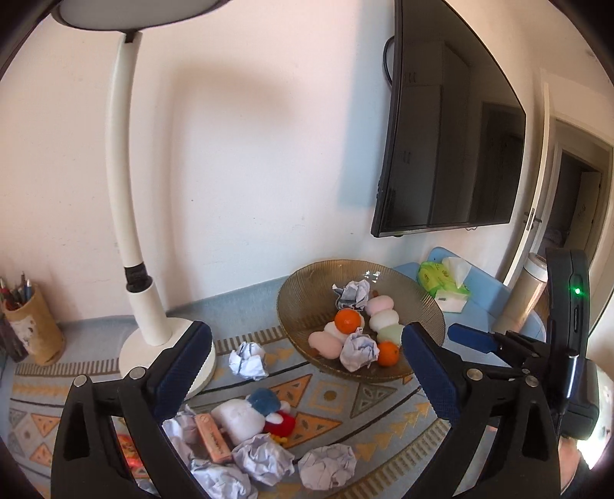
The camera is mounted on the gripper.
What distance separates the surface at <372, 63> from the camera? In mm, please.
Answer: Looking through the camera, the surface at <372, 63> is about 311 mm away.
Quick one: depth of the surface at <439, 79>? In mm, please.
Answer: The surface at <439, 79> appears at a camera distance of 274 mm.
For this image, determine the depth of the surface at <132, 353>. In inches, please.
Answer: The surface at <132, 353> has a depth from the camera of 10.2 in.
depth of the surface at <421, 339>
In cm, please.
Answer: The surface at <421, 339> has a depth from the camera of 8.7 cm.
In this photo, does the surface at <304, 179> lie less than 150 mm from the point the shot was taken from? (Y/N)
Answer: N
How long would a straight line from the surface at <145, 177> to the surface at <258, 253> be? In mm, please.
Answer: Taking depth into account, the surface at <145, 177> and the surface at <258, 253> are 224 mm apart.
